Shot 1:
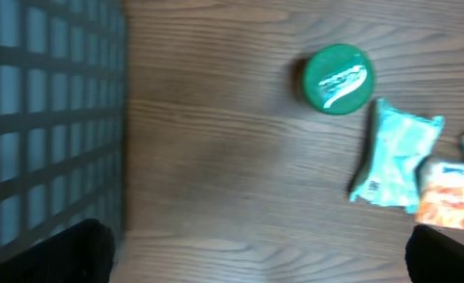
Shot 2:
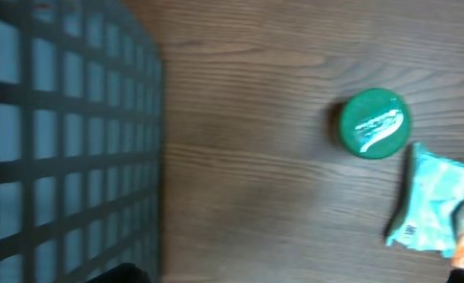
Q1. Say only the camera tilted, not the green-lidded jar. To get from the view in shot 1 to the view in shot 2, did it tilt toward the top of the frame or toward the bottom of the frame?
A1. toward the top of the frame

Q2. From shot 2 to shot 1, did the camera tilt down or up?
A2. down

